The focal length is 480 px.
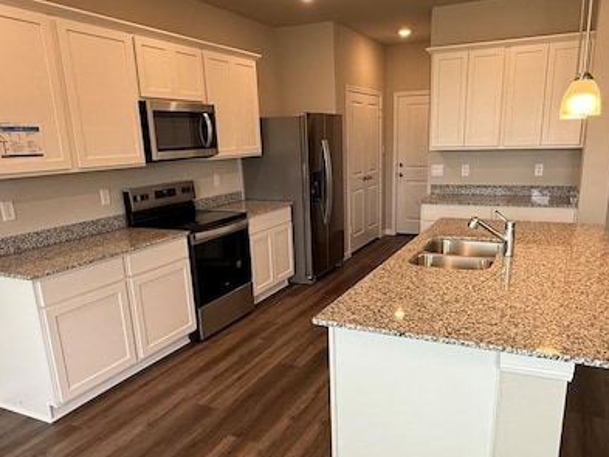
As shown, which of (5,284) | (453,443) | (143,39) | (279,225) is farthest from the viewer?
(279,225)

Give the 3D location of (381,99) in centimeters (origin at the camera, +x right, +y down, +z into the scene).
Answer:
(110, -178, 694)

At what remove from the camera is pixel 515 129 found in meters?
4.46

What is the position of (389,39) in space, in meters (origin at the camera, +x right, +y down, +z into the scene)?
(1.13, -2.45, 6.56)

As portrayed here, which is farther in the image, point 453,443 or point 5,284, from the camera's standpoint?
point 5,284

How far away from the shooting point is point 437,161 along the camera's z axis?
5.07 m

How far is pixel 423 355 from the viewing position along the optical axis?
163 cm

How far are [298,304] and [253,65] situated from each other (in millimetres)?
2259

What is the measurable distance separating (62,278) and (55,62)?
4.05 ft

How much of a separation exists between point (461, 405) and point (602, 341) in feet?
1.60

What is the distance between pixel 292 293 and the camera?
4.84m

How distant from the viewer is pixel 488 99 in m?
4.52

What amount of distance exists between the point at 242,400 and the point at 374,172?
4490mm

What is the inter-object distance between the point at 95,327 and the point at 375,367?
1.88 metres

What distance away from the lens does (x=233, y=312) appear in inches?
159

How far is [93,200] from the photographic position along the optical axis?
3.49 m

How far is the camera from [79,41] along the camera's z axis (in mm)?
3041

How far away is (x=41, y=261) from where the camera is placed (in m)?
2.76

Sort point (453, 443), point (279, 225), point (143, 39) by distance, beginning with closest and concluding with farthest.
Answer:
point (453, 443) < point (143, 39) < point (279, 225)

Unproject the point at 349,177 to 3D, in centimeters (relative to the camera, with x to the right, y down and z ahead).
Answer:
(56, -61, 599)

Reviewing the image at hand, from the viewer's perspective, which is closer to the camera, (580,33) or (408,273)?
(408,273)

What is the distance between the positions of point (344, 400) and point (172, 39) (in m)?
3.01

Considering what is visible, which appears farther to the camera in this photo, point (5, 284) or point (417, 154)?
point (417, 154)
